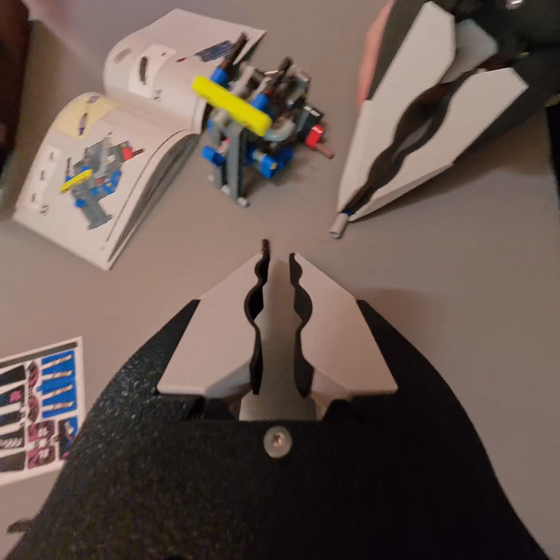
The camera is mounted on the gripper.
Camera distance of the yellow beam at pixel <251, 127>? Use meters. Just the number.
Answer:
0.131
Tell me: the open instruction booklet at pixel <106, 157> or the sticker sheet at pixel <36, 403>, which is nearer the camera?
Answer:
sticker sheet
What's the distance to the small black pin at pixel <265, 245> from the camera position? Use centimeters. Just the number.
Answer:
17.0
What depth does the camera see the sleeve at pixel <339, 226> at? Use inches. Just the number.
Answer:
6.6
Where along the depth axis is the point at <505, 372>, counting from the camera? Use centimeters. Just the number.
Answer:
14.4
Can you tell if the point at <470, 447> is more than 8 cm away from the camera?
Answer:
No
